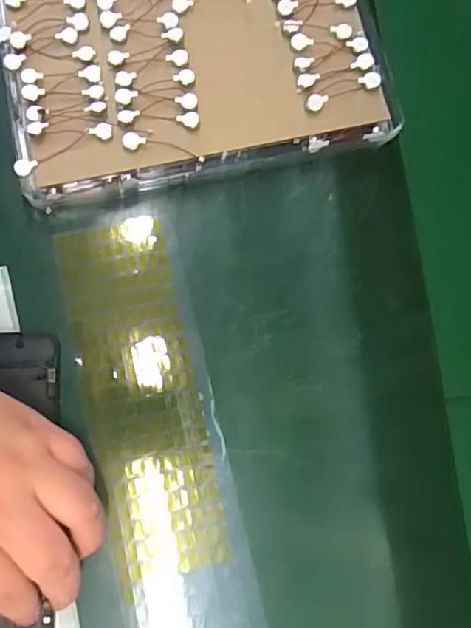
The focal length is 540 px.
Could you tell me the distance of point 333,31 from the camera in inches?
12.33

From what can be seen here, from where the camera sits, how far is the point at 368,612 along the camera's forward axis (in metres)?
0.295

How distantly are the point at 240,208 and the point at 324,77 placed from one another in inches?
3.39

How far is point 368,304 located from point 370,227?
45mm

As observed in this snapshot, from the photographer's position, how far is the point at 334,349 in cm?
31.8

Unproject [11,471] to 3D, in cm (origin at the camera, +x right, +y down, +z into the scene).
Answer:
(-9.9, 6.8, 22.9)

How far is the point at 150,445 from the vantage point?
0.954ft

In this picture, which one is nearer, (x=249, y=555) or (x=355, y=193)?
(x=249, y=555)

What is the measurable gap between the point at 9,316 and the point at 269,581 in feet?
0.641

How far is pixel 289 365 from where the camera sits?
31.4cm

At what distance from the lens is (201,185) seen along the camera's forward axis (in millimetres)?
318

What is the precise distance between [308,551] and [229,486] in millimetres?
51

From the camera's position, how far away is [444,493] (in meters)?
0.309

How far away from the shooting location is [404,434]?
0.311 metres

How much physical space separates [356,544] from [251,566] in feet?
0.184

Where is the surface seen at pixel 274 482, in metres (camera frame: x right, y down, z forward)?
(0.017, 0.089, 0.302)

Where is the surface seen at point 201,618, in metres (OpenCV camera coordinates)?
(-0.021, 0.152, 0.284)

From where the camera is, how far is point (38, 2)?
0.967 feet

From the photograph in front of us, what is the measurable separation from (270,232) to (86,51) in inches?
5.84
